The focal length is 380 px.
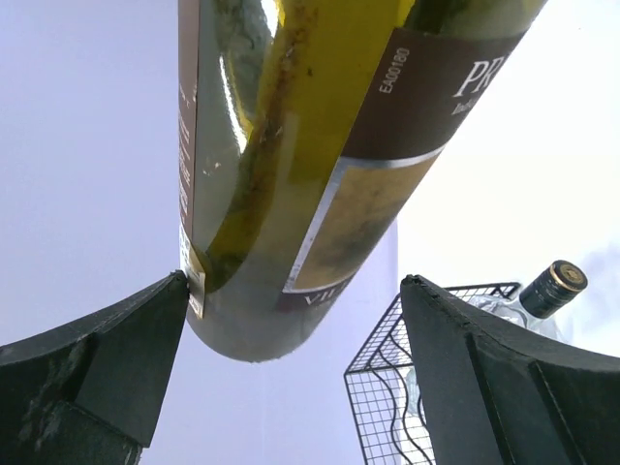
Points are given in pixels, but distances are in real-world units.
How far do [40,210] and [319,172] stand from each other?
591 millimetres

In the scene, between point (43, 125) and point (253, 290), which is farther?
point (43, 125)

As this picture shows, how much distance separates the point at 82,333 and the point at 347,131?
76 mm

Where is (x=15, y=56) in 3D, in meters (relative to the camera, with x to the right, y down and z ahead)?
(-0.416, -0.253, 0.526)

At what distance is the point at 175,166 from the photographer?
1.911 ft

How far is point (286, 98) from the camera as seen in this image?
7.3 cm

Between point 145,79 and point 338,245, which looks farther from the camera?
point 145,79

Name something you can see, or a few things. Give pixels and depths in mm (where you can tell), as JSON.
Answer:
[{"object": "black-capped bottle", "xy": [552, 288], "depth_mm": 296}, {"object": "rack", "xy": [387, 387]}]

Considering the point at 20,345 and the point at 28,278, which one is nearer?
the point at 20,345

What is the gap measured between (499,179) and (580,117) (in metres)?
0.11

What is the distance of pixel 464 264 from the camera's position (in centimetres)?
49.2

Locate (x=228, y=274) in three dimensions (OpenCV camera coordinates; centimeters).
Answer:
(-2.6, 1.2, 11.9)

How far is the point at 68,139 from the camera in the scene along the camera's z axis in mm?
545

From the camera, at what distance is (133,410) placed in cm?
10.4

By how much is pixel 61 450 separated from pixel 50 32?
66.8cm

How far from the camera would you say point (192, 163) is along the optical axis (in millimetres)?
98

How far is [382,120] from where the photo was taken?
0.07m

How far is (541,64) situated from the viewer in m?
0.38
